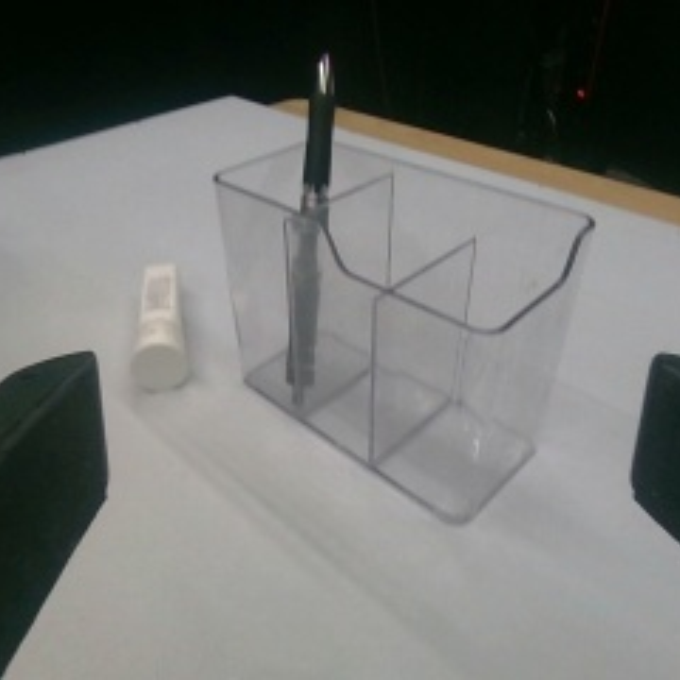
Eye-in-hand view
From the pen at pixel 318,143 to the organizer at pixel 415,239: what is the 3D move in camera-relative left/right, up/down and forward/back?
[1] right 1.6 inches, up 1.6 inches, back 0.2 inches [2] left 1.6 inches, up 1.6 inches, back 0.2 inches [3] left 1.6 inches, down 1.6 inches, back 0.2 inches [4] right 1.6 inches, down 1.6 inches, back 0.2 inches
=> 4
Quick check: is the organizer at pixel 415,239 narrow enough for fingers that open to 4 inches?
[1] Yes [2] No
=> 2
